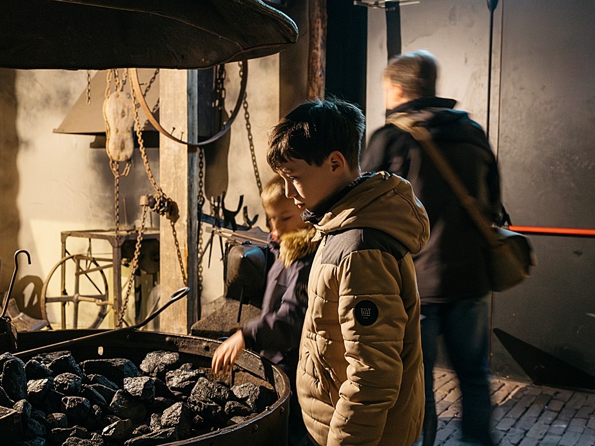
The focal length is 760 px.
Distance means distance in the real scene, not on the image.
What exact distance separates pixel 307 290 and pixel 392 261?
1.48 ft

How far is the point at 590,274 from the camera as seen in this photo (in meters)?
5.61

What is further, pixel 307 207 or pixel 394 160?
pixel 394 160

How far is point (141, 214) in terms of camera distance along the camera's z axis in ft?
21.9

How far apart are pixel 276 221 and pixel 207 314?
1.80 metres

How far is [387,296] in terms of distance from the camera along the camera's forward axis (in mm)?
1988

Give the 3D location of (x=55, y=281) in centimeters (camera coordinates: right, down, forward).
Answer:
(-247, 60, 755)

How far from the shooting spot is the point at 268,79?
622 centimetres

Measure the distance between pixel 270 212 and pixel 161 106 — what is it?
229 centimetres

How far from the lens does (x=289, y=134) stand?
2193 millimetres

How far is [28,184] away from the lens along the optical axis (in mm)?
7652

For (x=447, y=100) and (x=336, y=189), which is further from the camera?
(x=447, y=100)

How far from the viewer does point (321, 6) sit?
19.8ft

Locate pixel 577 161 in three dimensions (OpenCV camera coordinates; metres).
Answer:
(1.91, -0.42, 5.61)

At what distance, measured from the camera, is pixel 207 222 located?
657cm

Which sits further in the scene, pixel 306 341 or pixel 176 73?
pixel 176 73

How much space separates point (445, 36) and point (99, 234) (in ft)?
10.8

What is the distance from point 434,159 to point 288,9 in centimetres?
300

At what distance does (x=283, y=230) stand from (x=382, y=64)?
3.62 metres

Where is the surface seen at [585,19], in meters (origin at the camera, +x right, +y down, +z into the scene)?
(1.91, -1.36, 5.47)

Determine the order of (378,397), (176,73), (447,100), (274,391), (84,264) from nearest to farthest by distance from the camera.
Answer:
(378,397) → (274,391) → (447,100) → (176,73) → (84,264)

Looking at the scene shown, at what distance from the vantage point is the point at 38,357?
8.79 feet

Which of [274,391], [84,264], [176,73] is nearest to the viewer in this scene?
[274,391]
